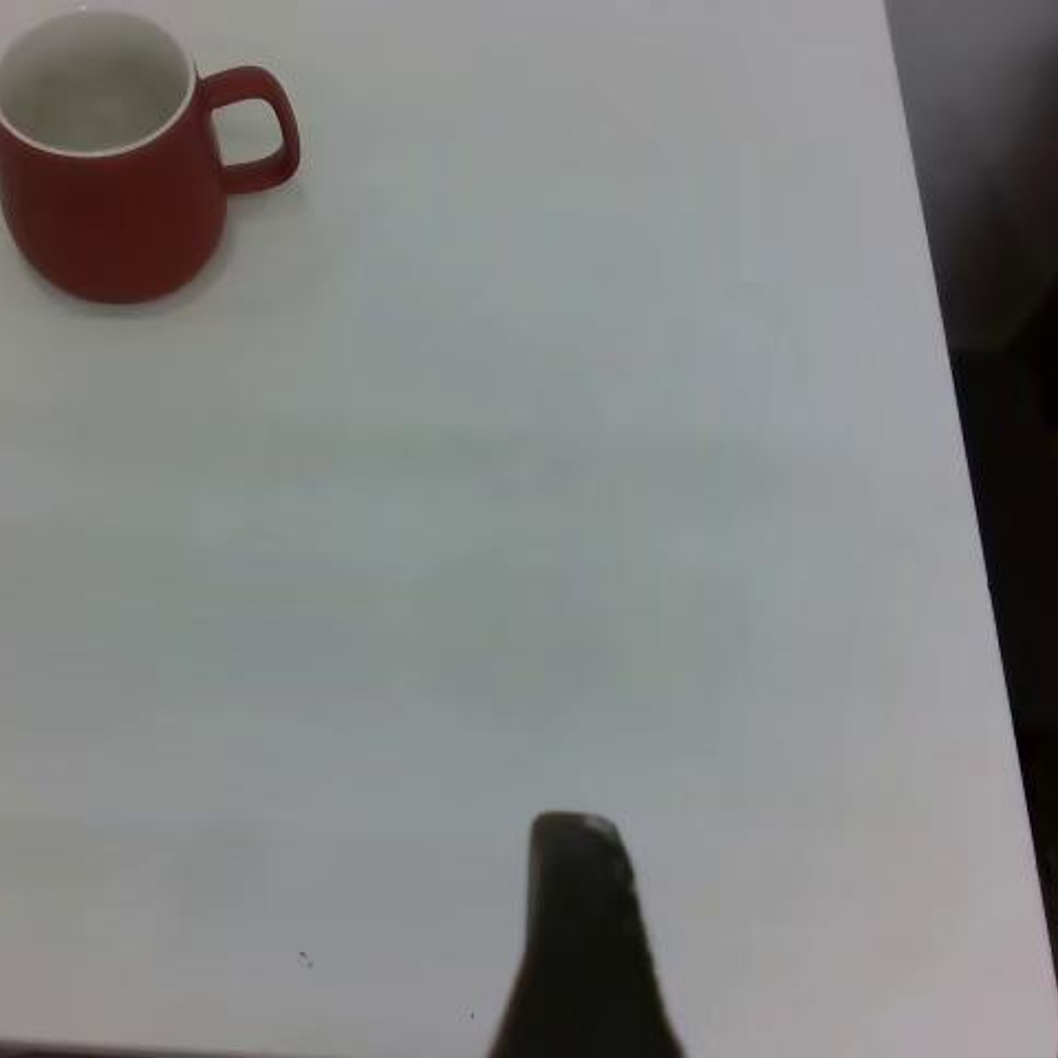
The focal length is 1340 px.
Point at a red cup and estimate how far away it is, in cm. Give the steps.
Position in the image: (115, 186)
Edges: (18, 246), (194, 66)
Span in the image = √((194 − 18)² + (246 − 66)²) = 252 px
Physical span ≈ 10.5 cm
Depth = focal length × physical span / span in the image = 1340 × 10.5 / 252 = 55.8 cm
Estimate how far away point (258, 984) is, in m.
0.444
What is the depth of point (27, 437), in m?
0.540
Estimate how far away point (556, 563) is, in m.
0.521
